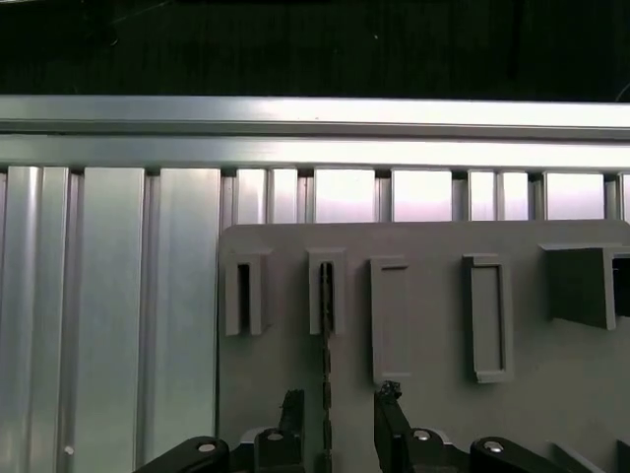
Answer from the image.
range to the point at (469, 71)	100.7 cm.
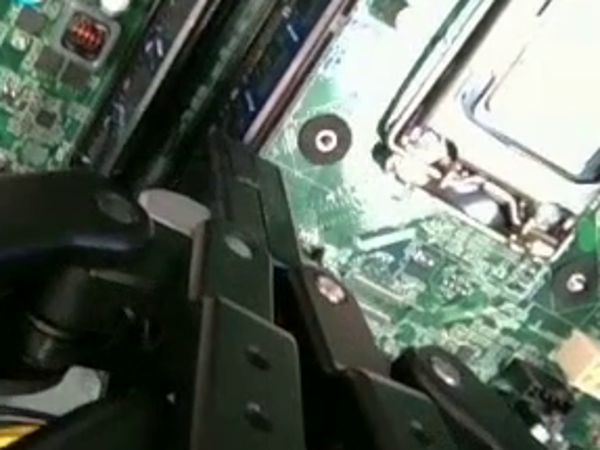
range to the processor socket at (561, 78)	18.7 cm.
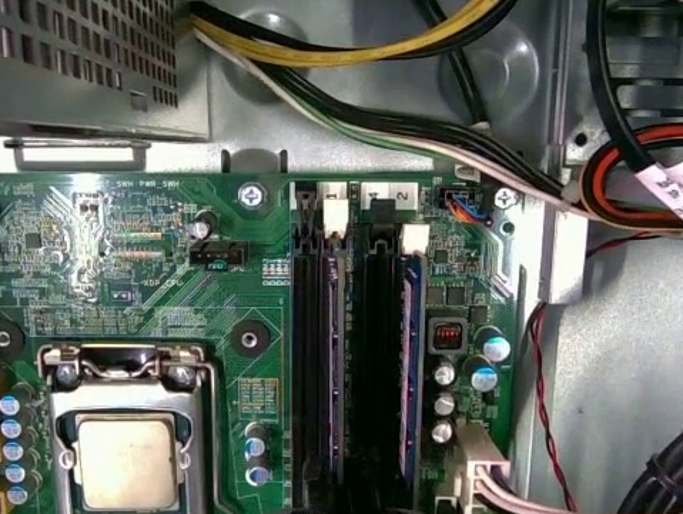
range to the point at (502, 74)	17.1 cm.
